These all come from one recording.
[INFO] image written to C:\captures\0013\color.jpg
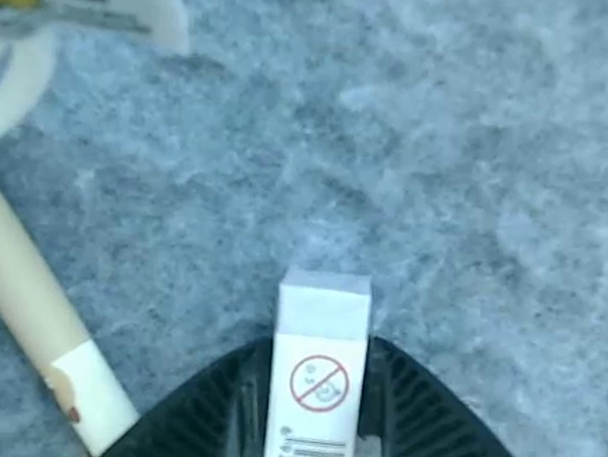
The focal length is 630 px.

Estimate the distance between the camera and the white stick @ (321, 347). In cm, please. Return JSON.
{"value_cm": 10.3}

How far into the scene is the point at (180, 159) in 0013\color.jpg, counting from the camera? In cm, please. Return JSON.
{"value_cm": 11.7}

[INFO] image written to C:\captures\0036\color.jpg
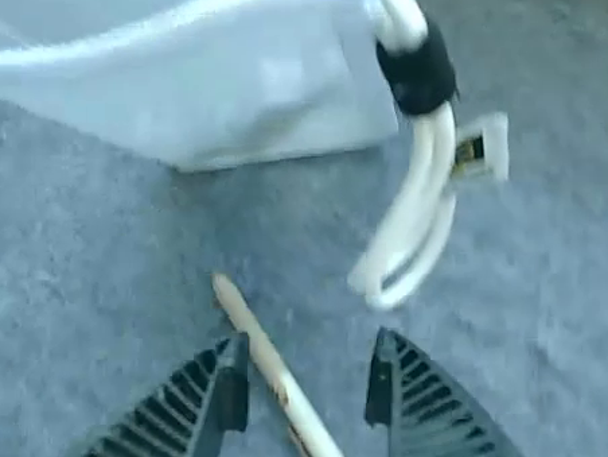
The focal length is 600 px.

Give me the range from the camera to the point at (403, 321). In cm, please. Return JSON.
{"value_cm": 27.4}

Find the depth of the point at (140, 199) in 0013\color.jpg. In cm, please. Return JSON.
{"value_cm": 11.9}

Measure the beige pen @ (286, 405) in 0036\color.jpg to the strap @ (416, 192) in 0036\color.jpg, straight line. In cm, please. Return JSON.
{"value_cm": 12.1}

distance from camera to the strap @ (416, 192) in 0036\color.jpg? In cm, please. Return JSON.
{"value_cm": 18.3}

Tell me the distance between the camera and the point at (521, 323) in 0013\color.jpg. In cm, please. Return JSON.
{"value_cm": 11.7}

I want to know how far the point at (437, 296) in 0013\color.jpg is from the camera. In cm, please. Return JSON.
{"value_cm": 11.7}

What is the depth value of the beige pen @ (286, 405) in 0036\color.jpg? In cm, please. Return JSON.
{"value_cm": 25.7}

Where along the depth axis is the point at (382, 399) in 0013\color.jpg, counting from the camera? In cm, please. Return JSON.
{"value_cm": 10.4}

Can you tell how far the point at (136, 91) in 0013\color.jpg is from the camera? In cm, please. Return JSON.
{"value_cm": 11.6}

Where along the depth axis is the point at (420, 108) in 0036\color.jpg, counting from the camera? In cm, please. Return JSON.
{"value_cm": 16.4}

